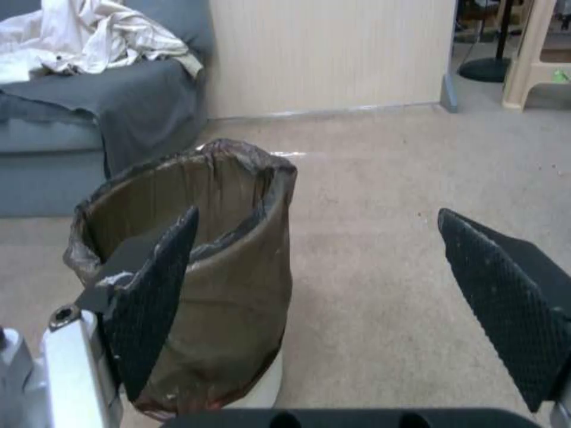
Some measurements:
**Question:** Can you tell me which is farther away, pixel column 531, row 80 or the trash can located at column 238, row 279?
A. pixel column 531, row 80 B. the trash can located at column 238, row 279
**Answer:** A.

